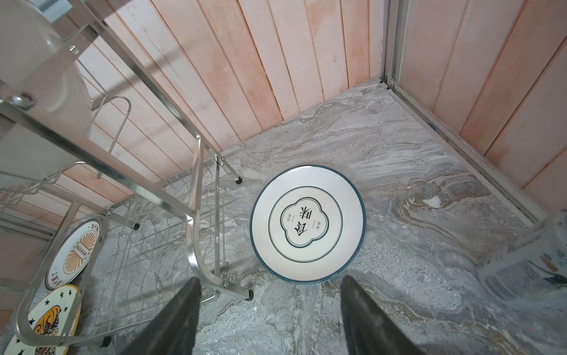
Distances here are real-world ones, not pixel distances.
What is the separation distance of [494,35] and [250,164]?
44.6 cm

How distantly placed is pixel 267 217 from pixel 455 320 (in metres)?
0.282

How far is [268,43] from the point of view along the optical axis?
0.427m

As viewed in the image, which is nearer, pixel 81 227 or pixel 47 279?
pixel 47 279

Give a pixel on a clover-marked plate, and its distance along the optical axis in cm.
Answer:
(308, 222), 35.5 cm

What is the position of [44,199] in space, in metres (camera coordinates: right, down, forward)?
(-0.708, 0.074, 0.622)

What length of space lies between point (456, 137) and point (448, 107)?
5.6 cm

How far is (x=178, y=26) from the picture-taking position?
0.383m

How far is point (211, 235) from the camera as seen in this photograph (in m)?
0.426

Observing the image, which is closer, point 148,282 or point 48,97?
point 48,97

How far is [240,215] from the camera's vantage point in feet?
1.390

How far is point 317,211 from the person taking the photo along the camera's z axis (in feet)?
1.178

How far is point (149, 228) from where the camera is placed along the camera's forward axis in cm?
51.0

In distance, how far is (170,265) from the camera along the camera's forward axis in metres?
0.423

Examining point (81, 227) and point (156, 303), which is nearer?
point (156, 303)

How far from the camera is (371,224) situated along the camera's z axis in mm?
318

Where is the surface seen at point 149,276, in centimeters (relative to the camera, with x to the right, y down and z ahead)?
(-26.0, 20.8, 43.0)

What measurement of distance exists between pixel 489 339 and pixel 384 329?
0.912 ft
